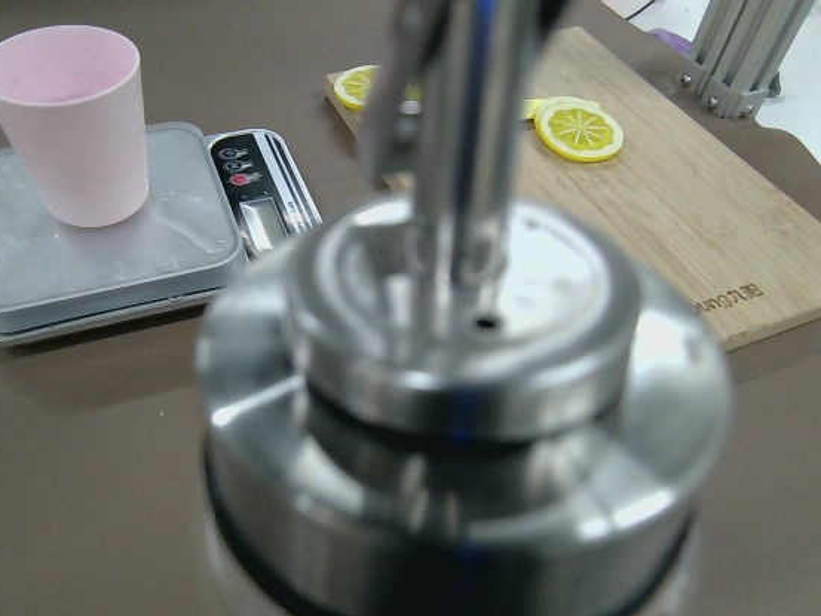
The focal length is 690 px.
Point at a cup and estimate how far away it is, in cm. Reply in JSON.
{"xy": [60, 85], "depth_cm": 37.5}
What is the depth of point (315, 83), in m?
0.556
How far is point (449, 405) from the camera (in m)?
0.146
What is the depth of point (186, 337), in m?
0.387
